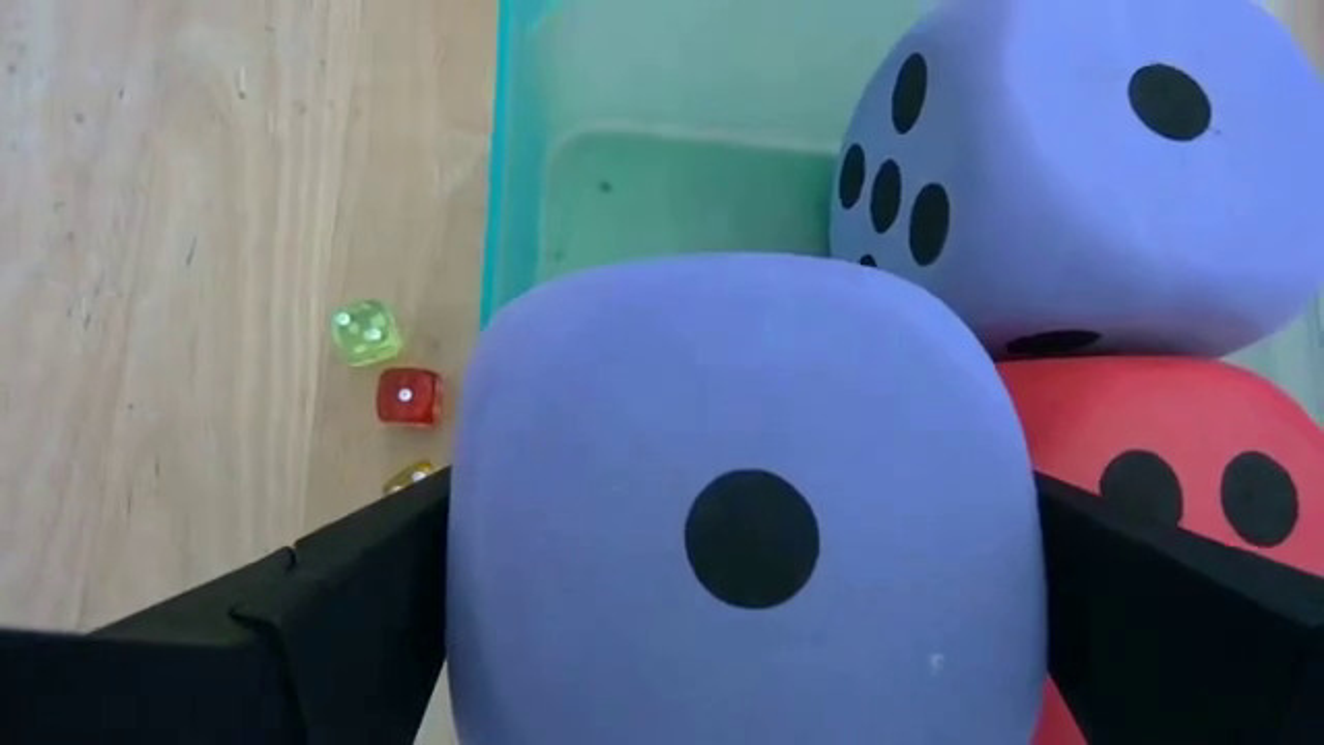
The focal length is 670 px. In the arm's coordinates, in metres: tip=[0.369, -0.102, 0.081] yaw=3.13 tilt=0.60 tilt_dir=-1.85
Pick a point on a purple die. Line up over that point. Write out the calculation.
Purple die: pixel (747, 516)
Where the gripper would land: (731, 491)
Gap right in the image ≈ -0.007 m (measured in the arm's xy plane; from this camera angle, the point appears right of the landing spot)
Gap up in the image ≈ -0.004 m
Image right, in the arm's axes = (cos(yaw), sin(yaw)) = (cos(3.13), sin(3.13)) = (-1.000, 0.012)
Image up, in the arm's axes = (-sin(yaw), cos(yaw)) = (-0.012, -1.000)
Move = gap right · image right + gap up · image up = -0.007 · (-1.000, 0.012) + (-0.004) · (-0.012, -1.000) = (0.007, 0.004) m
New position = tip + move = (0.369, -0.102) + (0.007, 0.004) = (0.376, -0.098) m
Distance to move = √(0.007² + 0.004²) = 0.008 m
Lined up before moving (within 0.02 m)? 0.008 < 0.02, so yes
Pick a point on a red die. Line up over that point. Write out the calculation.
Red die: pixel (1159, 477)
Where the gripper would land: (731, 491)
Gap right in the image ≈ 0.078 m
Gap up in the image ≈ 0.003 m
Image right, in the arm's axes = (cos(yaw), sin(yaw)) = (cos(3.13), sin(3.13)) = (-1.000, 0.012)
Image up, in the arm's axes = (-sin(yaw), cos(yaw)) = (-0.012, -1.000)
Move = gap right · image right + gap up · image up = 0.078 · (-1.000, 0.012) + 0.003 · (-0.012, -1.000) = (-0.078, -0.002) m
New position = tip + move = (0.369, -0.102) + (-0.078, -0.002) = (0.291, -0.104) m
Distance to move = √((-0.078)² + (-0.002)²) = 0.078 m
Lined up before moving (within 0.02 m)? 0.078 ≥ 0.02, so no
